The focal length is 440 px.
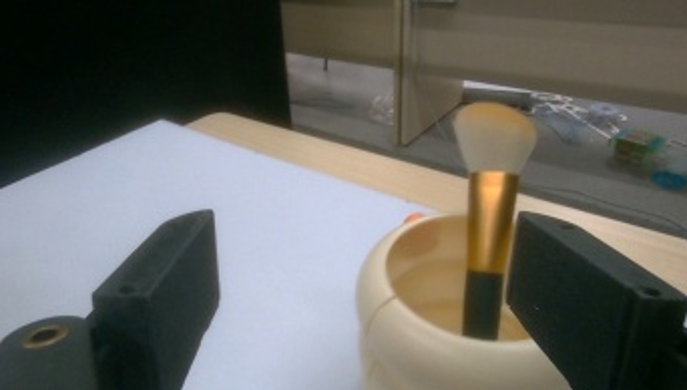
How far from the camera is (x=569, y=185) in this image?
1515mm

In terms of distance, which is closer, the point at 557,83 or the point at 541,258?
the point at 541,258

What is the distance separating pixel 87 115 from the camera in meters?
0.978

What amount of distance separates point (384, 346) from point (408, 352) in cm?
1.3

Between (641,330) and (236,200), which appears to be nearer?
(641,330)

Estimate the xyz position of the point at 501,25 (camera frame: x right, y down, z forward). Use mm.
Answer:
(492, -532, 1405)

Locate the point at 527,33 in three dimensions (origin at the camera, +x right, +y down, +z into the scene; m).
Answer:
(0.559, -0.494, 1.372)

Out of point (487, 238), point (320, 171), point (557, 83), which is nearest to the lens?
point (487, 238)

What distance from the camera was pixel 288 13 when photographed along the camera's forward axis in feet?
6.105

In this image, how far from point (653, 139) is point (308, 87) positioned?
1.694m

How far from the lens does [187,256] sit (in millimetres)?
78

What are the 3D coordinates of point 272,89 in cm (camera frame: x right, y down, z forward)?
(-23.8, -34.8, 144.2)

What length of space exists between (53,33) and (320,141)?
70.8 cm

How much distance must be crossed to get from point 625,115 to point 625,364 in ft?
7.086

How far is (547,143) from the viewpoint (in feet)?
5.752

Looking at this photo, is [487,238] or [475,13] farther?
[475,13]

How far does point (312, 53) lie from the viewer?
1.905m

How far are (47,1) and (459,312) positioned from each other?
1011 mm

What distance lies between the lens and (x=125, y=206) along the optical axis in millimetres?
420

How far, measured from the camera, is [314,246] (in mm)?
356

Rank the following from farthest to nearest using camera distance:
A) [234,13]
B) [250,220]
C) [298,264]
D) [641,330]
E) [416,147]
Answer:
[416,147] > [234,13] > [250,220] > [298,264] > [641,330]

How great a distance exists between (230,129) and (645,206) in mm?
1364

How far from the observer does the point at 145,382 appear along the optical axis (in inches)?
2.58
